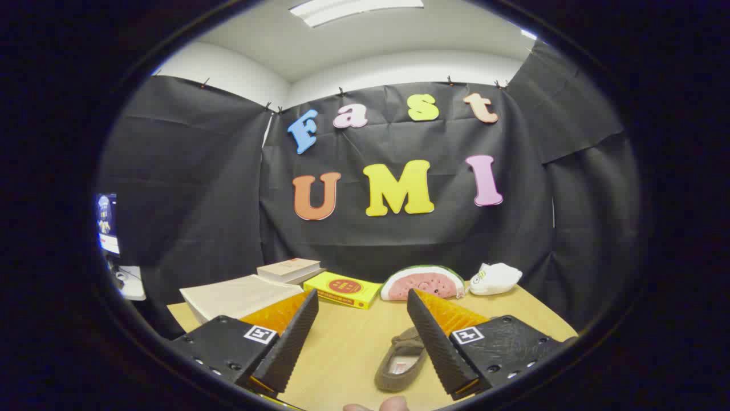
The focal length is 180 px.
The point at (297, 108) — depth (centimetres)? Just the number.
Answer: 123.2
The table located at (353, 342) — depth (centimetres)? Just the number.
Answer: 32.1
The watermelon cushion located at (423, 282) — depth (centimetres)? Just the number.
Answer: 56.8
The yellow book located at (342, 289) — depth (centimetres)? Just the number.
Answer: 60.2
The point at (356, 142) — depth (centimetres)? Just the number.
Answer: 104.5
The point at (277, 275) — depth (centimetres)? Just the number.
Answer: 61.0
